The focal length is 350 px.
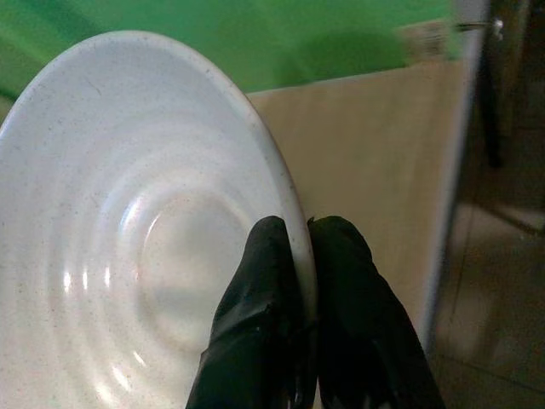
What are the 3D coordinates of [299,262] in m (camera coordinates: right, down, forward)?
(0.005, 0.012, 0.069)

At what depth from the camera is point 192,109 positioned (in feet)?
0.382

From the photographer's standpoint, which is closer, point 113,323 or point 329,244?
point 329,244

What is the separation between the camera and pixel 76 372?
15.0cm

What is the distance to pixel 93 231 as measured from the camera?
0.157 m

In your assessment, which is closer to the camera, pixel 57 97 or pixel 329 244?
pixel 329 244

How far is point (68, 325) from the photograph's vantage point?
0.511 feet

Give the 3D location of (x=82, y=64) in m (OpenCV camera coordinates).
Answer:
(-0.065, -0.047, 0.117)

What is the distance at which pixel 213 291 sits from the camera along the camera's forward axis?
0.133 metres

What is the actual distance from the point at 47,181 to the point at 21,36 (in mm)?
209

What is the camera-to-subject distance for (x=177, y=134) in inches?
5.09

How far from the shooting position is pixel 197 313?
0.137 meters

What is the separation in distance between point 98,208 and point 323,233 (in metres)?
0.119

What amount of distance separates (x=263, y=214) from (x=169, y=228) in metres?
0.052

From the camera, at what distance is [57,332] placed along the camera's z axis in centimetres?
15.5

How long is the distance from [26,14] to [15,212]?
182 millimetres

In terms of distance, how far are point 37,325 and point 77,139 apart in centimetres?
8.6

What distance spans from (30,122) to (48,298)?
0.079 m

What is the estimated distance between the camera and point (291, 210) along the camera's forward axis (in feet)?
0.229

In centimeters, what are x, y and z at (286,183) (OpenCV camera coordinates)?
(0.3, -0.4, 7.0)
